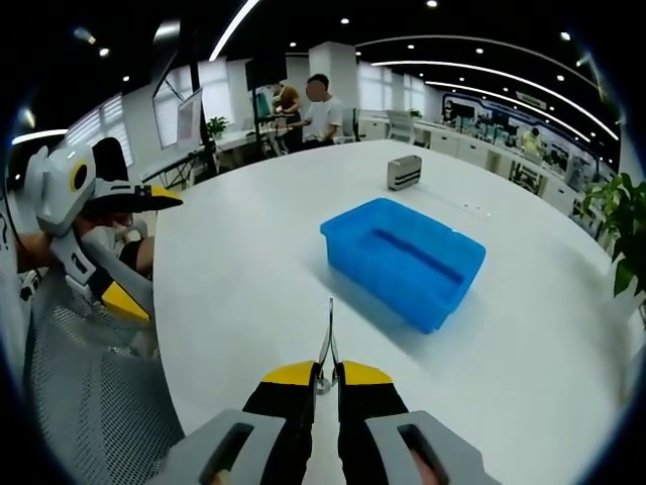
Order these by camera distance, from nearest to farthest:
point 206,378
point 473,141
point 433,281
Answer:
1. point 206,378
2. point 433,281
3. point 473,141

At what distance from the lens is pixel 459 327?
0.18 meters

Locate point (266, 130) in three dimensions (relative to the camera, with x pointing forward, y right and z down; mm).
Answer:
(1884, -605, -1346)

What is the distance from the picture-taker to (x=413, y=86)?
13.706 feet

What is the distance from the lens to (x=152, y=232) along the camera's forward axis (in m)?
2.04

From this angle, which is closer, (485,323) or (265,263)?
(485,323)

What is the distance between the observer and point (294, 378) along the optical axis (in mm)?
81

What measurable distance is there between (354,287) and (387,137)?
312.6 centimetres

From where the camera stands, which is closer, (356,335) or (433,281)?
(356,335)

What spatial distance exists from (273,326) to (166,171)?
27.78 inches

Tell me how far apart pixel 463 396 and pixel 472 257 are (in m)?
0.16

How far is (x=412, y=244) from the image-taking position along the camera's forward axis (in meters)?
0.28

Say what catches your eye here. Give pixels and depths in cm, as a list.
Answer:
- blue container [404,258]: 26.7 cm
- small grey box [404,173]: 42.4 cm

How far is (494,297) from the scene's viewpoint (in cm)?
20.5

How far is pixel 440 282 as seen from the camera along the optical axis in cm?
23.1

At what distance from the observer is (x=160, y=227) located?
1.290 ft

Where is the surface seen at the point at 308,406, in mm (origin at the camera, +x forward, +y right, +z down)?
(64, -6, 53)

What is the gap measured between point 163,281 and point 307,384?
11.83 inches
